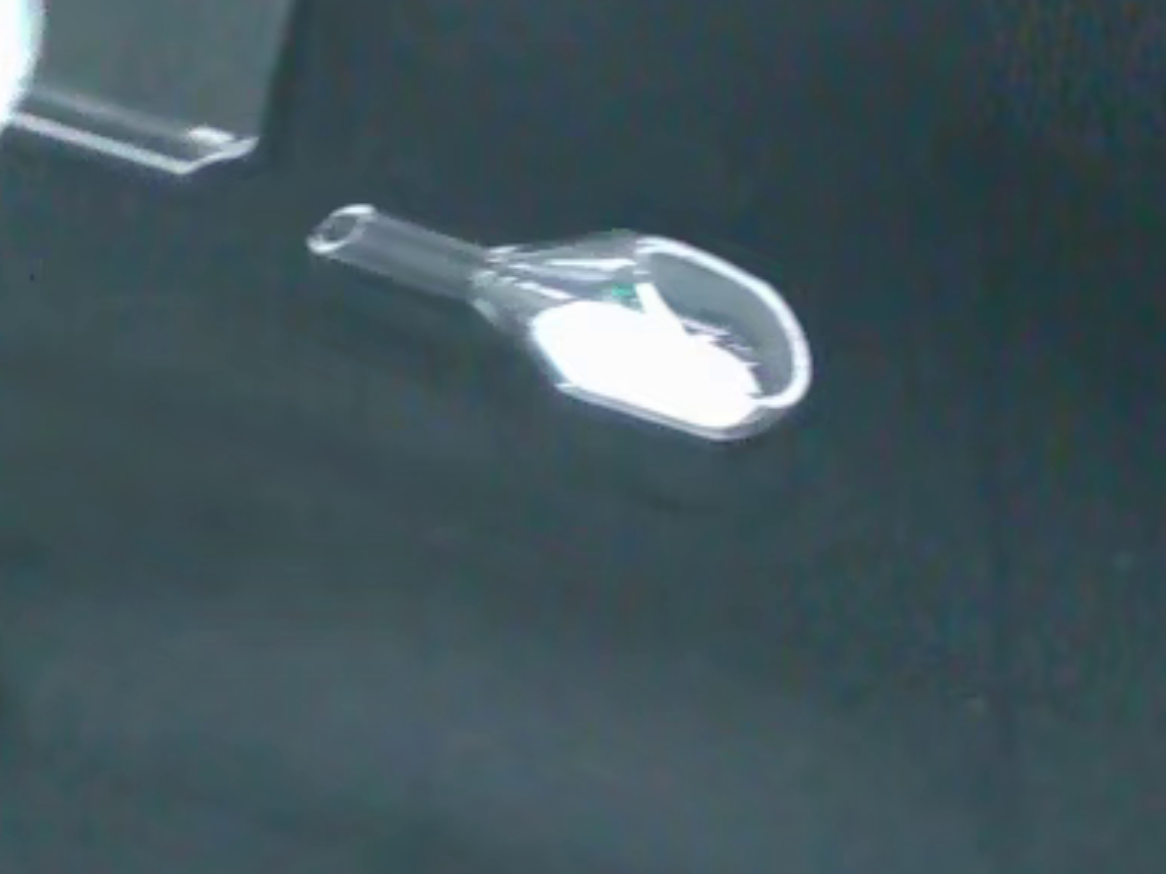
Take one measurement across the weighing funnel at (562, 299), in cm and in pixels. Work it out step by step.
Actual size ≈ 11.1 cm
Opposite edges: (320, 222), (810, 379)
Size in the image = √((810 − 320)² + (379 − 222)²) = 515 px
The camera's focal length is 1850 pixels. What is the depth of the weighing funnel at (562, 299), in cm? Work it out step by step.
Depth = focal length × actual size ÷ size in the image = 1850 × 11.1 ÷ 515 = 39.9 cm
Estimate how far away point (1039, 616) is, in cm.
39.5
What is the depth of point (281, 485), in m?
0.364
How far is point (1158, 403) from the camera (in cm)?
43.6
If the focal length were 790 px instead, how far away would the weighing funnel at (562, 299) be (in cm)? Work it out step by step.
Depth = focal length × actual size ÷ size in the image = 790 × 11.1 ÷ 515 = 17.0 cm
